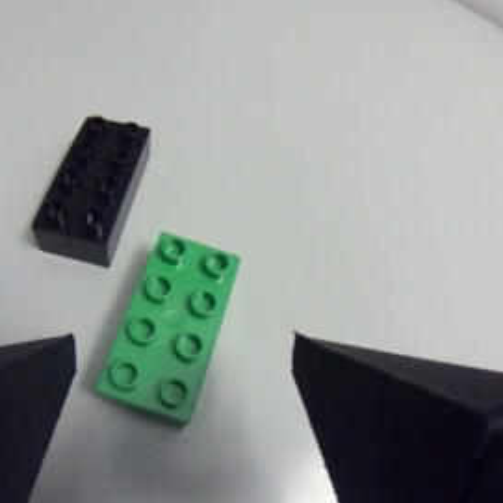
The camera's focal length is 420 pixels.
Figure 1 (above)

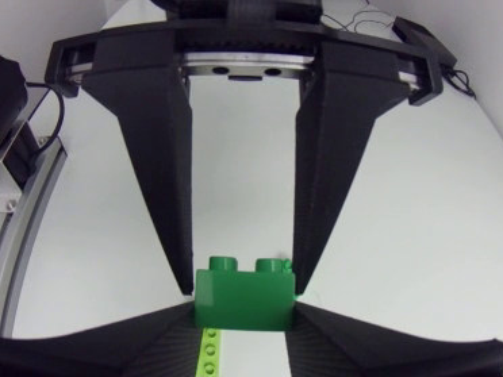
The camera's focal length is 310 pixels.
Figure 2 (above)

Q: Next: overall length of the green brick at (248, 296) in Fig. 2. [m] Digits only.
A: 0.033
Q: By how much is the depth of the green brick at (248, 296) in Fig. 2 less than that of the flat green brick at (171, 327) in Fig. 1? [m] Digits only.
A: 0.042
